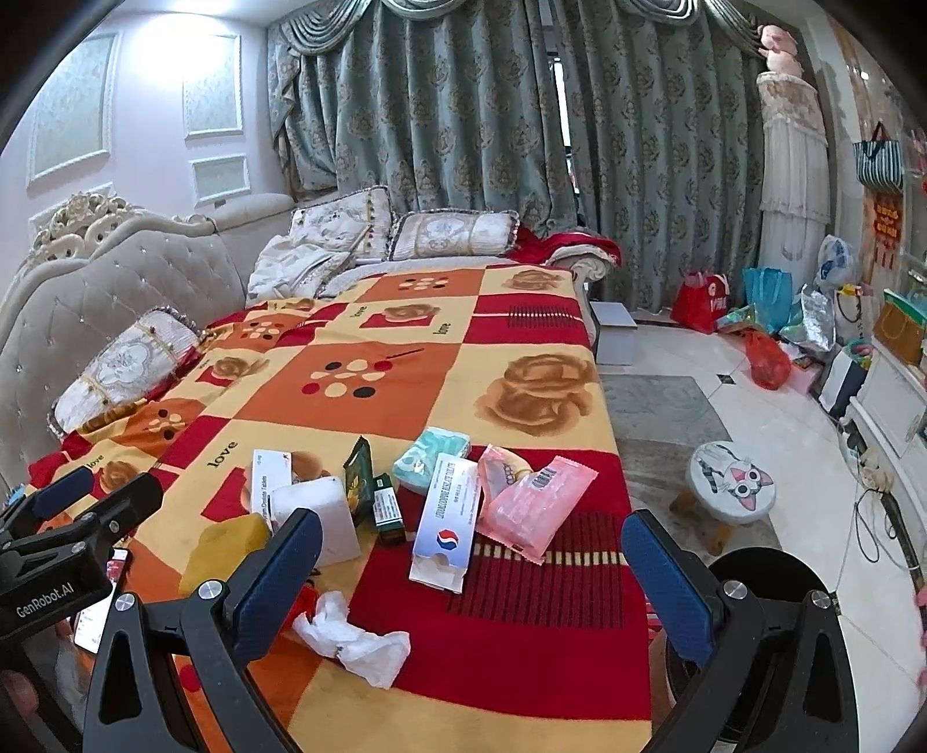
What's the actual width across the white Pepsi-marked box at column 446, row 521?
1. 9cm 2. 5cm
2.
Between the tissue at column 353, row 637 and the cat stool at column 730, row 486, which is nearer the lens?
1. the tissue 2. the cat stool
1.
